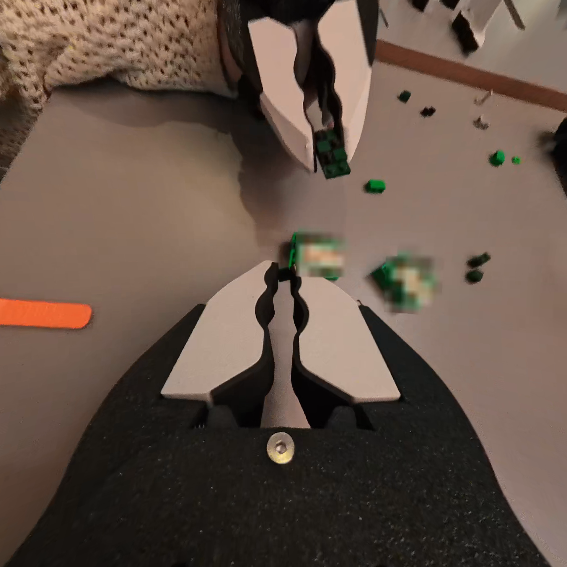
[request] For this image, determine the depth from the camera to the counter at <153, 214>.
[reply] 19.1 centimetres.
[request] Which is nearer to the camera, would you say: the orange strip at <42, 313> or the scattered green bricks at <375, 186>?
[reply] Pretty sure it's the orange strip.
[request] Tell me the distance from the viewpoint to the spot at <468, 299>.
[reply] Roughly 22.1 centimetres.
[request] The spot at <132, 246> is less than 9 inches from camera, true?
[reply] Yes
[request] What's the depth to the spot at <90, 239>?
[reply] Roughly 17.5 centimetres.
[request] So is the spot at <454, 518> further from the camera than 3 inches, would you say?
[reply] No
